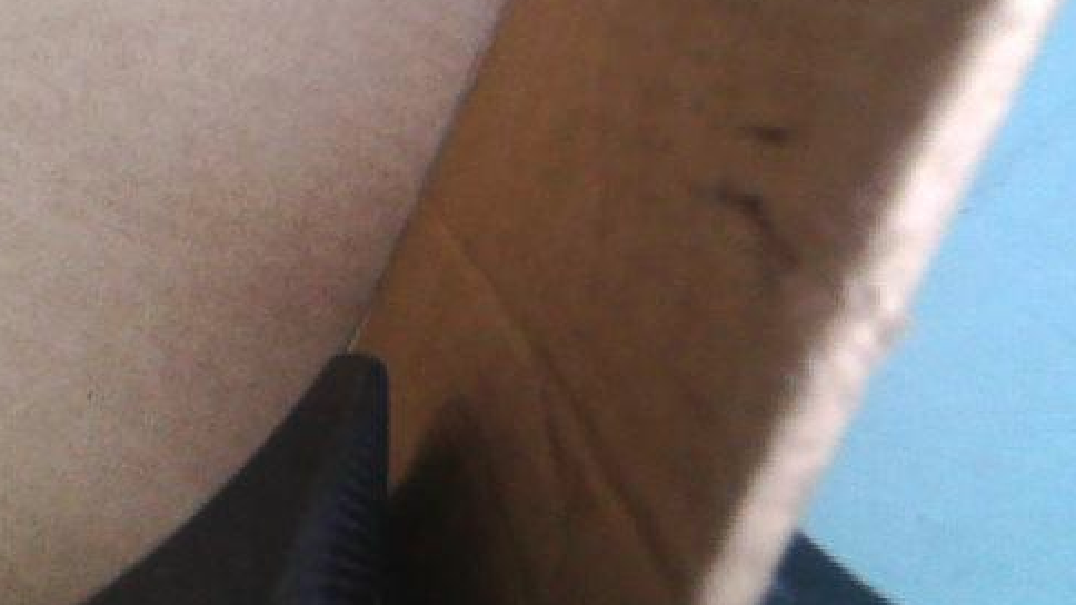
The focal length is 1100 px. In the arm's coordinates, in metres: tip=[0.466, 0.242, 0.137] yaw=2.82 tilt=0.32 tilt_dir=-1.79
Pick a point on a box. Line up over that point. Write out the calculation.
Box: pixel (568, 468)
Spot straight below the gripper: (488, 435)
Error right in the image ~ 0.007 m
Error up in the image ~ 0.009 m (measured in the arm's xy plane; from this camera angle, the point appears below the landing spot)
Image right, in the arm's axes = (cos(yaw), sin(yaw)) = (cos(2.82), sin(2.82)) = (-0.949, 0.316)
Image up, in the arm's axes = (-sin(yaw), cos(yaw)) = (-0.316, -0.949)
Move = error right * image right + error up * image up = 0.007 * (-0.949, 0.316) + 0.009 * (-0.316, -0.949) = (-0.009, -0.006) m
Target = tip + move = (0.466, 0.242) + (-0.009, -0.006) = (0.457, 0.236) m
Length of the move = sqrt((-0.009)**2 + (-0.006)**2) = 0.011 m
Lined up before moving (within 0.02 m)? 0.011 < 0.02, so yes
